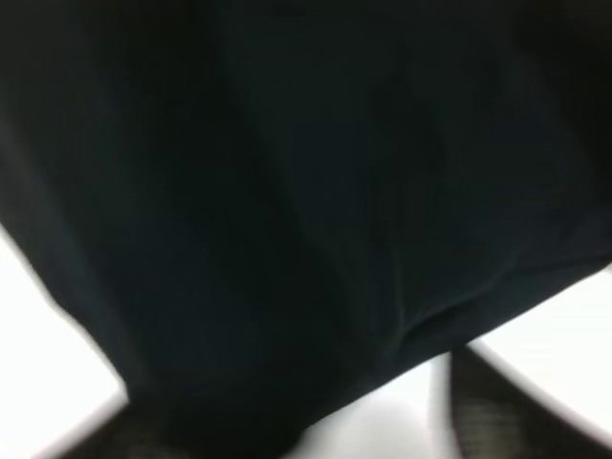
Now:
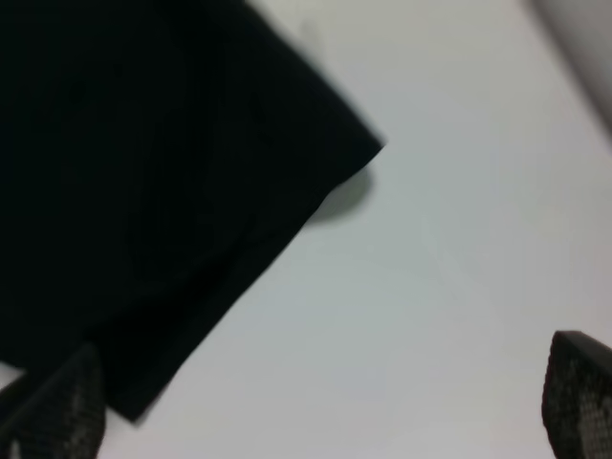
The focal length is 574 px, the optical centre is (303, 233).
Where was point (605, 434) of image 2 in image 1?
on the gripper
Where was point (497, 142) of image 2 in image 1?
out of view
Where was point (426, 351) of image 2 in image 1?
out of view
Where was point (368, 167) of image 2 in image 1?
out of view
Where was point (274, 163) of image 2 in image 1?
[559, 175]
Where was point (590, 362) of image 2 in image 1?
on the gripper
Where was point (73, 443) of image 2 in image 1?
on the gripper
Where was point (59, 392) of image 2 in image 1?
on the gripper
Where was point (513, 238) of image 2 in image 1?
out of view
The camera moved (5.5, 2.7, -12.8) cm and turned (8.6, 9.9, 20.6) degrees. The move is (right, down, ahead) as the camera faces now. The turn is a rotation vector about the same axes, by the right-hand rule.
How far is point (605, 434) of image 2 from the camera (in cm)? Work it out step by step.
In image 1: it moves with the camera, so can't triangulate
Estimated depth ~ 9.9 cm
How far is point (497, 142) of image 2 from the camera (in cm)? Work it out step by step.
In image 1: out of view, so can't triangulate
Estimated depth ~ 37.1 cm
